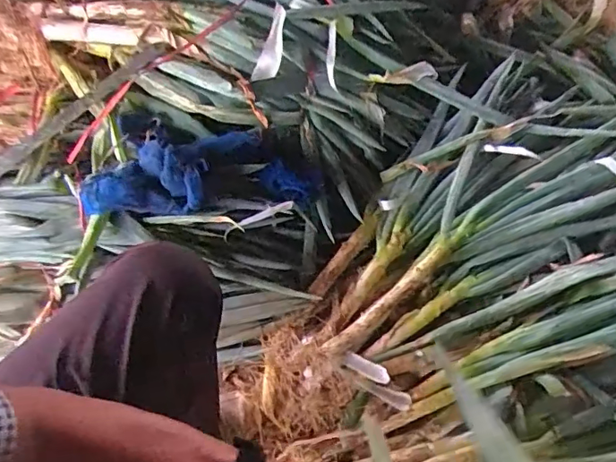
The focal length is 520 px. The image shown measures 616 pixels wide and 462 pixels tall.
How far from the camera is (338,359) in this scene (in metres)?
0.83

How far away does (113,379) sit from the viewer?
480 millimetres

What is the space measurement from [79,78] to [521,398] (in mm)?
873

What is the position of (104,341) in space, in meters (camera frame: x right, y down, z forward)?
(-0.185, 0.101, 0.473)

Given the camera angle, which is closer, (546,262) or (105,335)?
(105,335)

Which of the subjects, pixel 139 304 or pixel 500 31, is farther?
pixel 500 31

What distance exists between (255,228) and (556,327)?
1.652 ft

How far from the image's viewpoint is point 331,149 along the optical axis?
3.172 feet

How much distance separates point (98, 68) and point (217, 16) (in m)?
0.22

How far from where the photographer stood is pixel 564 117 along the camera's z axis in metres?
1.04

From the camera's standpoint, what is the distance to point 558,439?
73.6 cm

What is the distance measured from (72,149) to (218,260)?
11.60 inches

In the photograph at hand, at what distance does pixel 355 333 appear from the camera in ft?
2.72

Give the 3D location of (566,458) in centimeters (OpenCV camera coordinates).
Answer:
(36.0, 31.8, 72.5)

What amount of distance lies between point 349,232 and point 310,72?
29.6 cm

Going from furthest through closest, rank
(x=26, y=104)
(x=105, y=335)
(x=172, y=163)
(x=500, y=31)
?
1. (x=500, y=31)
2. (x=26, y=104)
3. (x=172, y=163)
4. (x=105, y=335)

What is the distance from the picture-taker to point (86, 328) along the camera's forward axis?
1.543 feet

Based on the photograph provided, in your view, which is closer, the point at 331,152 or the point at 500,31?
the point at 331,152

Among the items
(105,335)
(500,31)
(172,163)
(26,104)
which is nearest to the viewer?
(105,335)

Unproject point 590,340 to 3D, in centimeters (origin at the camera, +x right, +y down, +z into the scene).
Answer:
(42.3, 16.4, 77.9)

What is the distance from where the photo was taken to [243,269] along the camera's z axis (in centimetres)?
85.2

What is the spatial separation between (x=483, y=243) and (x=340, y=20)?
464 millimetres

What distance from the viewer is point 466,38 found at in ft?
3.94
